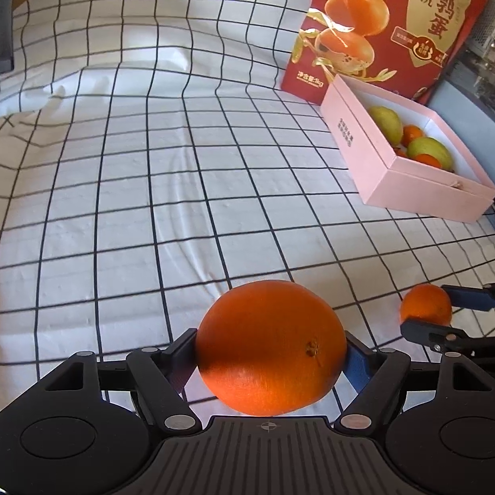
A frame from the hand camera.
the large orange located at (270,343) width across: 6 cm
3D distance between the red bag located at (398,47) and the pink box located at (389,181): 24 cm
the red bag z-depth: 32 cm
